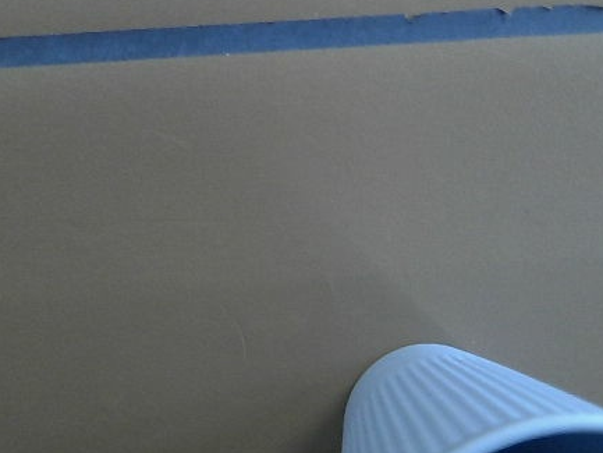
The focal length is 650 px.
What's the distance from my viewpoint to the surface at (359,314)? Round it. ~9 inches
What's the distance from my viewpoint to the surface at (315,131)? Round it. ~8 inches
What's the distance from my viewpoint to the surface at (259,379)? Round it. ~9 inches
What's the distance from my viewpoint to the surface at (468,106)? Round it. ~8 inches
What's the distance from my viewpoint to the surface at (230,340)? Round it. ~9 inches
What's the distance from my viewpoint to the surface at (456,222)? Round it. ~9 inches
